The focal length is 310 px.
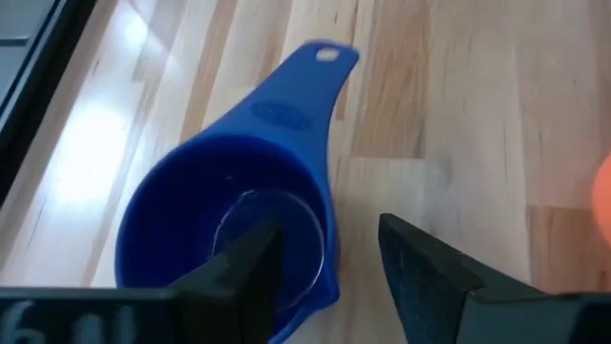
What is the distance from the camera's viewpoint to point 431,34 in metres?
0.18

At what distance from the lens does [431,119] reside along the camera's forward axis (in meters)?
0.16

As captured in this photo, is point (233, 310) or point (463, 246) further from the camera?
point (463, 246)

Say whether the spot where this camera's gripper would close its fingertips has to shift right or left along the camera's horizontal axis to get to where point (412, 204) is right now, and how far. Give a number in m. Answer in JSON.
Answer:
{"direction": "right", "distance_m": 0.041}

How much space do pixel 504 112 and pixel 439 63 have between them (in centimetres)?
4.4

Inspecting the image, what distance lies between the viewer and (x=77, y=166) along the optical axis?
8.27 inches

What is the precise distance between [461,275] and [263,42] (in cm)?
19.2

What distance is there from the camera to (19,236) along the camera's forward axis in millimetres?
201

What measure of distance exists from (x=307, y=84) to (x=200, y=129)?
0.10m

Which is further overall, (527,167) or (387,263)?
(527,167)

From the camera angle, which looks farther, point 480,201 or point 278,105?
point 480,201

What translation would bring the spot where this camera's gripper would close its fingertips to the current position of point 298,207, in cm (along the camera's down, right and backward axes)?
(-0.5, -1.4, -2.5)

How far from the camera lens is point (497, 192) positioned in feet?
0.47

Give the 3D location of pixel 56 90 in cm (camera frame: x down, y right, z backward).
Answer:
(-6.7, -19.9, -24.3)

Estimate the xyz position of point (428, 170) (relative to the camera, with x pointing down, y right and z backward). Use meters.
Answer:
(-0.002, 0.060, -0.154)

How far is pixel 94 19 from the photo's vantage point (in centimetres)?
26.3

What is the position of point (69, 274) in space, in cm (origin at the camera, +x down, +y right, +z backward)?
(6.0, -14.2, -18.2)

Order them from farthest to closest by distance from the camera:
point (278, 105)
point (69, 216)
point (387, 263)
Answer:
point (69, 216)
point (278, 105)
point (387, 263)

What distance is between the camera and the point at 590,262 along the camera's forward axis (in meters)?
0.13

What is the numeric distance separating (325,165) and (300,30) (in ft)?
0.44

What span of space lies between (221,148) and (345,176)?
67 millimetres

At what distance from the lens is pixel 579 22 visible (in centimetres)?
16.1

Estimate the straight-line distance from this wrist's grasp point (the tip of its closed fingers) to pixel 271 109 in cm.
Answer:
5.2

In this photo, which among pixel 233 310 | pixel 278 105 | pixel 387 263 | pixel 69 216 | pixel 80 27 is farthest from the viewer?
pixel 80 27

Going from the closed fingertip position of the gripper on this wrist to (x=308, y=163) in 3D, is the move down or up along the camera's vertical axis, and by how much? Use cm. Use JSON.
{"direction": "up", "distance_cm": 2.3}

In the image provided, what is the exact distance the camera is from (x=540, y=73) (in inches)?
6.18

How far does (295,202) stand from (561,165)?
0.403 feet
